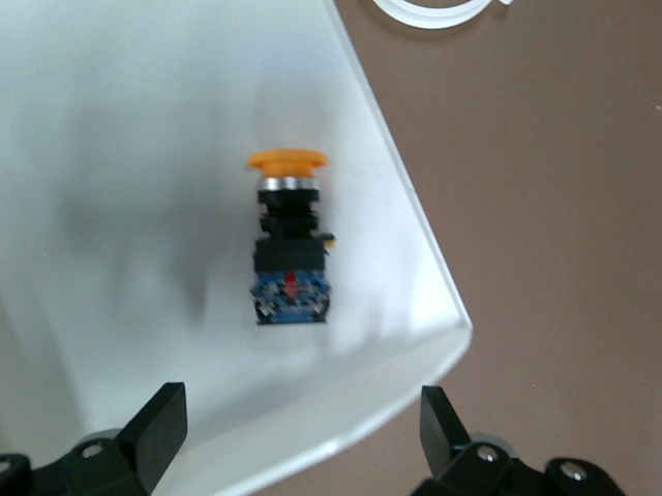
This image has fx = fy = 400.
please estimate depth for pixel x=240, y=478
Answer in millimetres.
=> ~164 mm
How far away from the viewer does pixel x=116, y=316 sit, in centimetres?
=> ~20.6 cm
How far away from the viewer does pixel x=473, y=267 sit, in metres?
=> ~0.424 m
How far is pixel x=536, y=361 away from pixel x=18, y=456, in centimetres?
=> ~44.7 cm
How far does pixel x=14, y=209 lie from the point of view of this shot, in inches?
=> ~7.9 in
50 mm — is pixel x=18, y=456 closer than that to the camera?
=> nope
